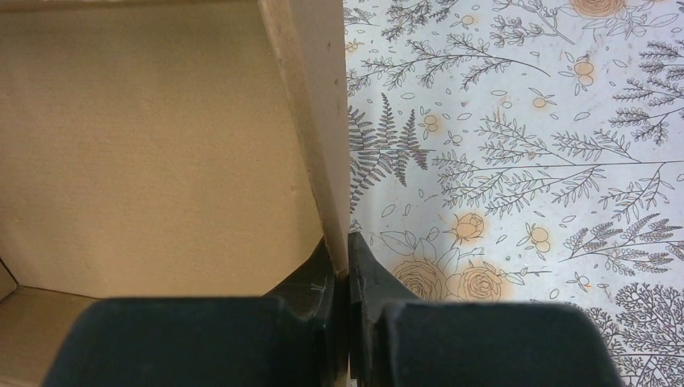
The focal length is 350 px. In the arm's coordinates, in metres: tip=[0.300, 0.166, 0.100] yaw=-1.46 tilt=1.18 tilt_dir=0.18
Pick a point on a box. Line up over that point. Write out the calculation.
Box: at (174, 151)
Where the gripper would land: (368, 264)
Gap right in the image ~ -0.067 m
Gap up in the image ~ 0.036 m
Image right, in the arm's axes = (cos(yaw), sin(yaw)) = (cos(-1.46), sin(-1.46)) = (0.111, -0.994)
Image up, in the arm's axes = (-sin(yaw), cos(yaw)) = (0.994, 0.111)
Move = gap right * image right + gap up * image up = -0.067 * (0.111, -0.994) + 0.036 * (0.994, 0.111) = (0.028, 0.071) m
New position = tip + move = (0.300, 0.166) + (0.028, 0.071) = (0.328, 0.237) m
Length of the move = sqrt(0.028**2 + 0.071**2) = 0.076 m
Lined up before moving (within 0.02 m)? 0.076 >= 0.02, so no
